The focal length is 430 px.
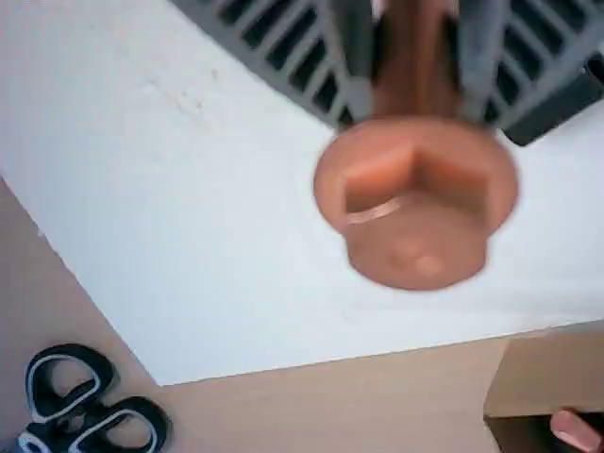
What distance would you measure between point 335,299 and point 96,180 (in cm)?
21.1

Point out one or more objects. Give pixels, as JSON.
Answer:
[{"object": "bolt", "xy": [415, 198]}]

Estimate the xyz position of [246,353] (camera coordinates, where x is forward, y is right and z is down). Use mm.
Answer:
(357, -46, 106)

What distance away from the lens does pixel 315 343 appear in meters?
0.357

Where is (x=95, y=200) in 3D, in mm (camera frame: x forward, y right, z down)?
(338, -163, -20)

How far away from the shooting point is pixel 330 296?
0.348 metres

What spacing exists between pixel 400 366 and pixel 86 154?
29.8 centimetres

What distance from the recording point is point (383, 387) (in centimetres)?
34.8

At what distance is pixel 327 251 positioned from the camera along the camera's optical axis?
0.339 m

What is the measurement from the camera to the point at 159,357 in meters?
0.358

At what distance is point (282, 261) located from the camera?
0.343m

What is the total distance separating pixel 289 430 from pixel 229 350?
8.5cm

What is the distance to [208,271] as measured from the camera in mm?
346

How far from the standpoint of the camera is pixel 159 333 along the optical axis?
355 millimetres

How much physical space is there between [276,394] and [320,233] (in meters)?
0.139
